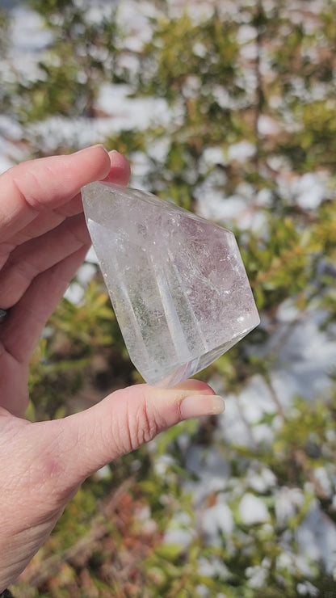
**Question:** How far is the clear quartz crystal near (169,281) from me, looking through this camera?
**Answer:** 28.0 centimeters

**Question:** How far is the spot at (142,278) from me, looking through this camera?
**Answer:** 28.1 centimeters

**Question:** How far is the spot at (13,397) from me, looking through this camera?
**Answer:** 35.3 centimeters

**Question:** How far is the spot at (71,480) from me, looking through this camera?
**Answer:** 28.5 centimeters

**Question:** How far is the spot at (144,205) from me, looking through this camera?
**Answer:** 28.6 centimeters

